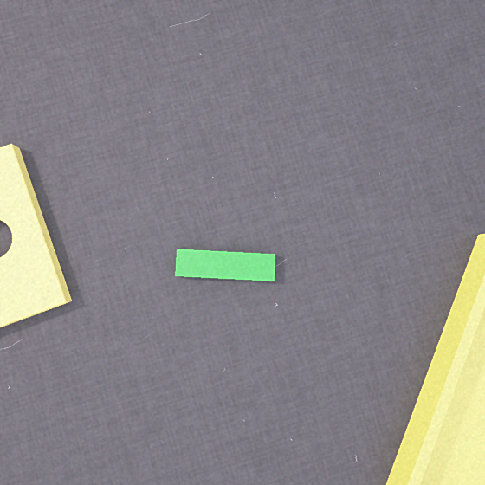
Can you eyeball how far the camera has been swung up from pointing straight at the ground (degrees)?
5
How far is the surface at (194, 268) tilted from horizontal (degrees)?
0
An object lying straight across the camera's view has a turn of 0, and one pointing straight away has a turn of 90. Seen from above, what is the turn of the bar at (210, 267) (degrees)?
3
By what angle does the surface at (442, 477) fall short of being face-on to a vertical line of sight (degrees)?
0
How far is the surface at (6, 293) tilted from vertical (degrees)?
90
